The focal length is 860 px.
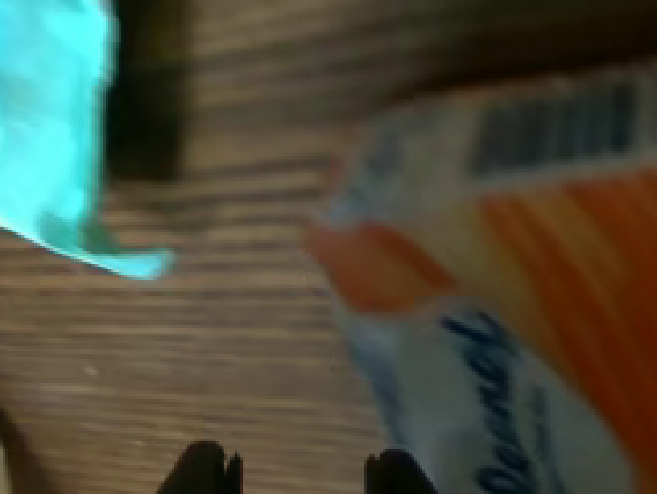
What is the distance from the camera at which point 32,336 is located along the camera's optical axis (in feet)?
0.508

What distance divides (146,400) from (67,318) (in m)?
0.020

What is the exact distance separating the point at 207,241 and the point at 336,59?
37 millimetres

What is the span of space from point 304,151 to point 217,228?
21mm

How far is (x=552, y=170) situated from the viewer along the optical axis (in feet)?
0.223

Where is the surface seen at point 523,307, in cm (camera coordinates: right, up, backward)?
(1.6, -0.5, -7.3)

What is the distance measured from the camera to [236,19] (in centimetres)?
10.6

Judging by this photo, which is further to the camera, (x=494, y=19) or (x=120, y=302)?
(x=120, y=302)

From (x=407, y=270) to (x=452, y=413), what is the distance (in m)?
0.016

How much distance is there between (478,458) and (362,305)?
0.74 inches

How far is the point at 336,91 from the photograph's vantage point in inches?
4.14

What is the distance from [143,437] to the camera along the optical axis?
0.157 meters

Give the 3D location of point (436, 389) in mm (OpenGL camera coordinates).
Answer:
(10, -14, -84)

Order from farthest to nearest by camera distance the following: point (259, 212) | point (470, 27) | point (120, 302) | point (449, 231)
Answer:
point (120, 302) → point (259, 212) → point (470, 27) → point (449, 231)

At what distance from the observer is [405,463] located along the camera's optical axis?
0.089 metres

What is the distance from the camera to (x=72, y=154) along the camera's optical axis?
0.099m

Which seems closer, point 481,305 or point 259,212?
point 481,305

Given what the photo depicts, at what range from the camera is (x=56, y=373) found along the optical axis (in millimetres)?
157

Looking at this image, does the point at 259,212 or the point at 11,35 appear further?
the point at 259,212

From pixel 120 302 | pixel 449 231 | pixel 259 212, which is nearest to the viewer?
pixel 449 231

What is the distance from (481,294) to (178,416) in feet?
0.288

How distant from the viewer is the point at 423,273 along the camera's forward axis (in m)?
0.077

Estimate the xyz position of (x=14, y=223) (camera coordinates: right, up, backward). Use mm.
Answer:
(-38, 3, -104)
